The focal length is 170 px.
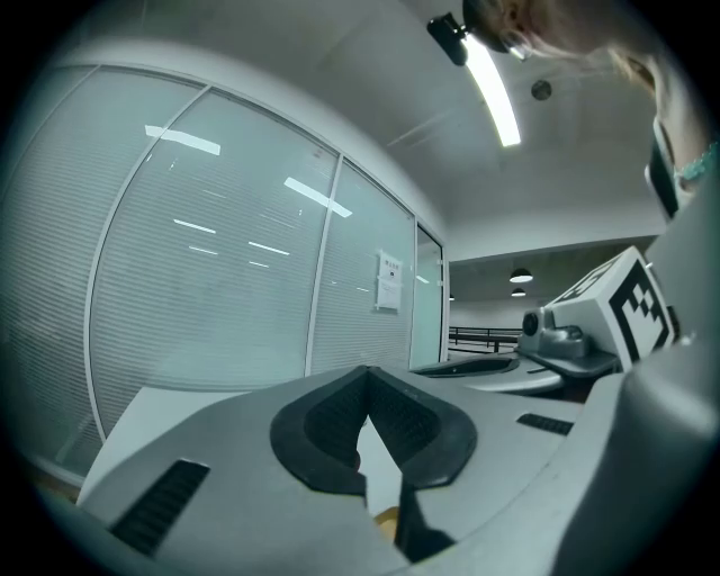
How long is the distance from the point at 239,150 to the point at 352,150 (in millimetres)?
948

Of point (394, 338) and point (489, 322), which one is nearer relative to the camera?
point (394, 338)

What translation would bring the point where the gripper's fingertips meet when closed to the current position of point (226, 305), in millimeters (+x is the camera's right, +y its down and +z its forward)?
(-607, 29, 519)

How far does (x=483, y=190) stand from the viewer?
223.0cm

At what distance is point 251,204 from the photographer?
717 millimetres

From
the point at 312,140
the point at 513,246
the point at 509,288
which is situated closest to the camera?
the point at 312,140

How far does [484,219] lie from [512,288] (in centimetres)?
409.2

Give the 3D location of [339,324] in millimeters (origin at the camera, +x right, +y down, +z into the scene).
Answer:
(-151, 240, 1057)

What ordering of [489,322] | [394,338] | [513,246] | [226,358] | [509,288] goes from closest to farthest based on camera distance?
[226,358], [394,338], [513,246], [509,288], [489,322]

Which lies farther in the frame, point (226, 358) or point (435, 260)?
point (435, 260)

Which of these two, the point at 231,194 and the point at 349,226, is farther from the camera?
the point at 349,226

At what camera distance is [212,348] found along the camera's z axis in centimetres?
56.3

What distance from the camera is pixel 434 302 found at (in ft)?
7.211

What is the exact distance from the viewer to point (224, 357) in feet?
1.949

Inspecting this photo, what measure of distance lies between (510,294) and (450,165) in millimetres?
4868

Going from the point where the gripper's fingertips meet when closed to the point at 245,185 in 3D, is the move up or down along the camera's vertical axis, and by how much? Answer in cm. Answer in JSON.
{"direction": "up", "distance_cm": 57.4}

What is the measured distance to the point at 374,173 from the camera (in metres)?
1.405

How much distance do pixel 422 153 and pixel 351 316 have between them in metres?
2.426

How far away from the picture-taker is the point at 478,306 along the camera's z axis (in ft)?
18.713

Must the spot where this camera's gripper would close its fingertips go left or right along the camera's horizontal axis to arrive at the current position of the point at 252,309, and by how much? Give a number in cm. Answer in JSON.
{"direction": "left", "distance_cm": 52.3}

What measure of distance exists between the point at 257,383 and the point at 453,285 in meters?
6.154

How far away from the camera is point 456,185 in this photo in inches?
100.62

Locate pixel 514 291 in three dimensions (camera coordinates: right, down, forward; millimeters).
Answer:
(5090, 172, 4588)

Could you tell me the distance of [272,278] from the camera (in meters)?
0.790

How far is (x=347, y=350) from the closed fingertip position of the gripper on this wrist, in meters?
1.049

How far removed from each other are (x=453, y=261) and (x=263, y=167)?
2.604 meters

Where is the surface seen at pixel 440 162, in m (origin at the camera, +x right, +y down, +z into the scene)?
(1.174, -1.888, 2.107)
